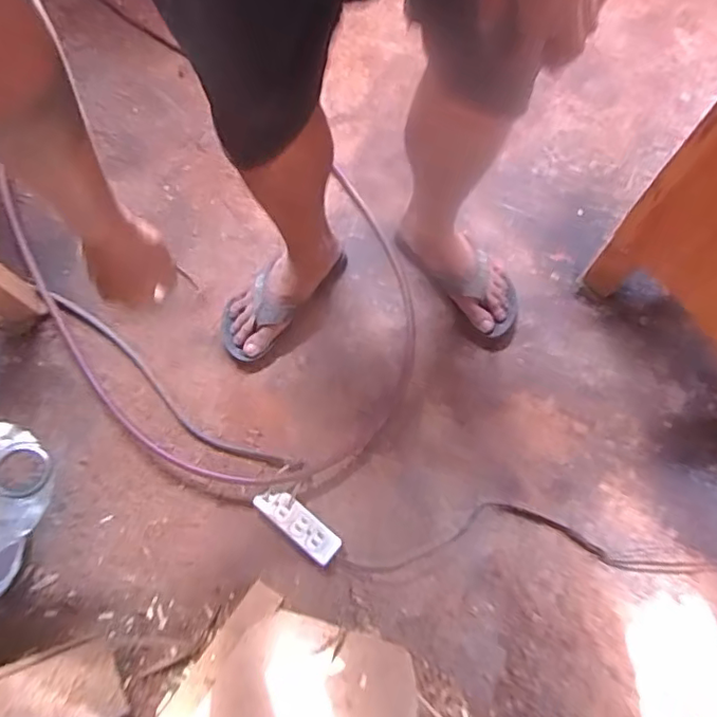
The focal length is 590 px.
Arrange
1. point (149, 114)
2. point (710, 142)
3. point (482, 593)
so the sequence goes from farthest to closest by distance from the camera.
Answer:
point (149, 114) > point (482, 593) > point (710, 142)

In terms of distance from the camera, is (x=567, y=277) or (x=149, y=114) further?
(x=149, y=114)

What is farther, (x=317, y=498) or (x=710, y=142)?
(x=317, y=498)

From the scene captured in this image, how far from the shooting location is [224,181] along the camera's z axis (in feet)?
3.53

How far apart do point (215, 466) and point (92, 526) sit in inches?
7.91

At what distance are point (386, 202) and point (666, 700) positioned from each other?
87.2 cm

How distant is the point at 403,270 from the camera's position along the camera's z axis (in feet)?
3.29

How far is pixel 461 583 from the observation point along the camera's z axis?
0.85 m

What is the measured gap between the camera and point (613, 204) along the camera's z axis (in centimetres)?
104.9

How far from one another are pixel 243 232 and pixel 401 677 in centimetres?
73.7

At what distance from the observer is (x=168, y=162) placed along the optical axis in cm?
108.2

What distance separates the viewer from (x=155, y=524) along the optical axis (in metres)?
0.89

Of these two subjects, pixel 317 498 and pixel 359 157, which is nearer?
pixel 317 498

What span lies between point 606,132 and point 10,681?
1234 millimetres

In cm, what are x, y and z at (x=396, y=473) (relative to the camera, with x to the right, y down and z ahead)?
(5.7, 17.4, 89.7)

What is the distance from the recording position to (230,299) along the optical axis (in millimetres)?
1007

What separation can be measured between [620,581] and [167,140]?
41.66 inches

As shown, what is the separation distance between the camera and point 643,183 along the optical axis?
1.07 meters

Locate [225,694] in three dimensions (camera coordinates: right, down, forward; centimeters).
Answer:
(-14.7, 37.3, 65.8)

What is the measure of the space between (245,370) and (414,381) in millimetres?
271

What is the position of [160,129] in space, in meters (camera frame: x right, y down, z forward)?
(-0.368, -0.425, 1.100)

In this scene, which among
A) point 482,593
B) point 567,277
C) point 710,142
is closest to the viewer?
point 710,142

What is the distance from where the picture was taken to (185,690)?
710 mm
